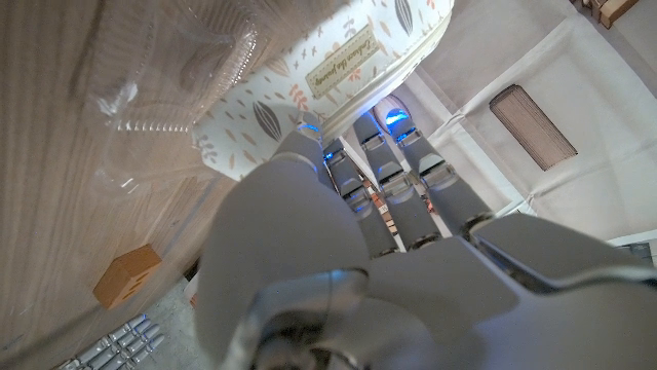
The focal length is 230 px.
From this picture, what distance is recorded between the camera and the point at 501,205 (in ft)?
1.527

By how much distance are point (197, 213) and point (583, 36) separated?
0.699 metres

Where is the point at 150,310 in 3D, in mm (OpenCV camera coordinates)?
(-678, 398, 861)

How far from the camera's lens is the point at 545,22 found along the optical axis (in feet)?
1.139

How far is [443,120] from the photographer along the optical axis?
453mm

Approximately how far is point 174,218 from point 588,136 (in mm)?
714

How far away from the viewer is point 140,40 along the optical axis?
143 mm

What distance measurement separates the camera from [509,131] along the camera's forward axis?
429 mm

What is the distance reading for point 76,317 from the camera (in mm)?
410

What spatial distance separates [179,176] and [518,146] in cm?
57.8

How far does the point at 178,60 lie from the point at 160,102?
38 millimetres

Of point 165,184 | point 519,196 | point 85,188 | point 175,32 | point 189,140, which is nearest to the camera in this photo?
point 175,32

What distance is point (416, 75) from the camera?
0.450 m

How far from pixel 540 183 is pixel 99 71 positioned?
635mm

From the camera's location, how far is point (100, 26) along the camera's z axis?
0.405 feet

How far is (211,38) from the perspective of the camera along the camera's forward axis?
17.7 cm

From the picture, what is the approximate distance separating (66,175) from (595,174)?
0.712m

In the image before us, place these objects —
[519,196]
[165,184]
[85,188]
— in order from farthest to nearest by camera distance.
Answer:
1. [519,196]
2. [165,184]
3. [85,188]

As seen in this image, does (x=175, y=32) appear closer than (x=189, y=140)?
Yes

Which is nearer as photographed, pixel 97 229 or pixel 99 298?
pixel 97 229

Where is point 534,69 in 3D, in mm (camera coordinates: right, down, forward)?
(337, -192, 375)

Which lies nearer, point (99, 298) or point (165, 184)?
point (165, 184)

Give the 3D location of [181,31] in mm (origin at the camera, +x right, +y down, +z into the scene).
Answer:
(-102, -104, 157)
